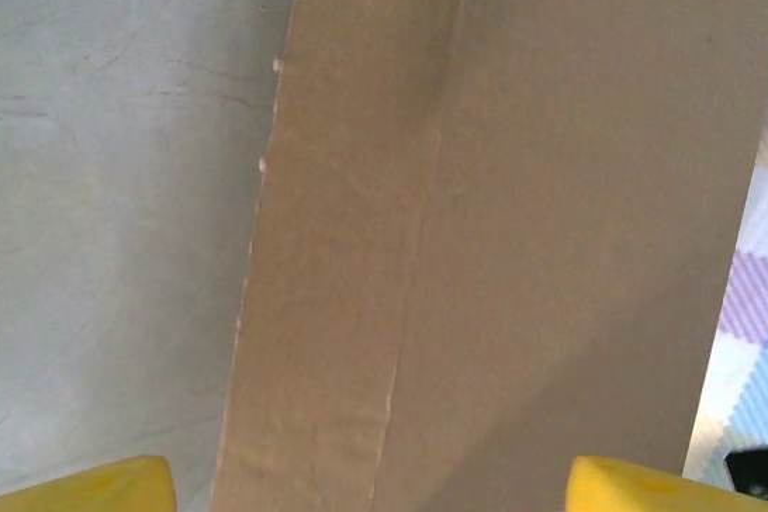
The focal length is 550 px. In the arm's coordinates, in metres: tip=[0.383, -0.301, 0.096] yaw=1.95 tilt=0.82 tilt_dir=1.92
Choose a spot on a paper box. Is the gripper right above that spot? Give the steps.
Paper box: pixel (516, 135)
Spot straight below the gripper: (157, 332)
Gap right in the picture ≈ 0.085 m
Gap up in the picture ≈ 0.039 m
Picture right, in the arm's axes = (cos(yaw), sin(yaw)) = (cos(1.95), sin(1.95)) = (-0.370, 0.929)
Picture up, in the arm's axes = (-sin(yaw), cos(yaw)) = (-0.929, -0.370)
Move = gap right * picture right + gap up * picture up = 0.085 * (-0.370, 0.929) + 0.039 * (-0.929, -0.370) = (-0.068, 0.065) m
Target = tip + move = (0.383, -0.301) + (-0.068, 0.065) = (0.315, -0.236) m
Length of the move = sqrt((-0.068)^2 + 0.065^2) = 0.094 m
Lined up (within 0.02 m)? 0.094 >= 0.02, so no
